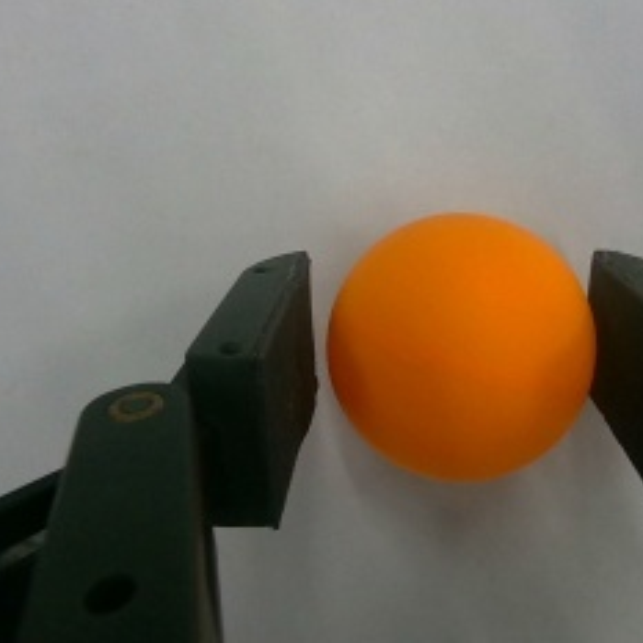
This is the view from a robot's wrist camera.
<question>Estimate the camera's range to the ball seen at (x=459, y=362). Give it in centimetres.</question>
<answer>The ball seen at (x=459, y=362) sits about 7.8 centimetres away.</answer>
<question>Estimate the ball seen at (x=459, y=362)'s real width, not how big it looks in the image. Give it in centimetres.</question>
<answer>About 3.7 centimetres, judging by the image.</answer>
